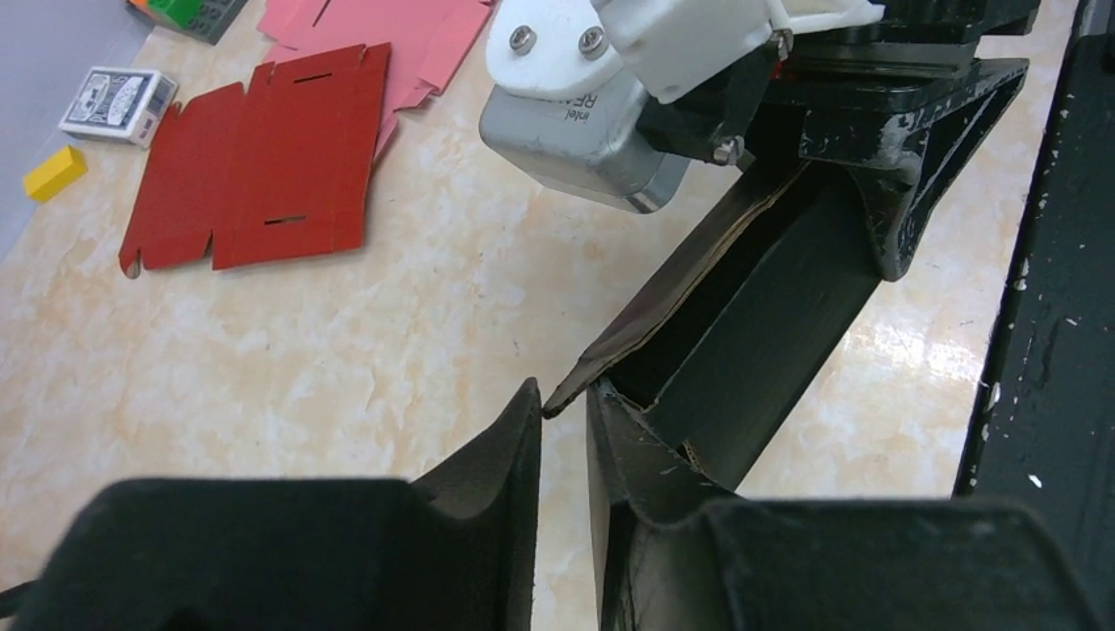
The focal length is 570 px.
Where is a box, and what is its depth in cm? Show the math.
Position in the image: (121, 101)
Edge pixels: (101, 139), (138, 69)
Apparent size = √((138 - 101)² + (139 - 69)²) = 79 px
Actual size ≈ 6.8 cm
Depth = focal length × actual size / apparent size = 570 × 6.8 / 79 = 49.1 cm
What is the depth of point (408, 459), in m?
0.331
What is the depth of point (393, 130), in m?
0.411
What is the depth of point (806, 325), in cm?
18.6
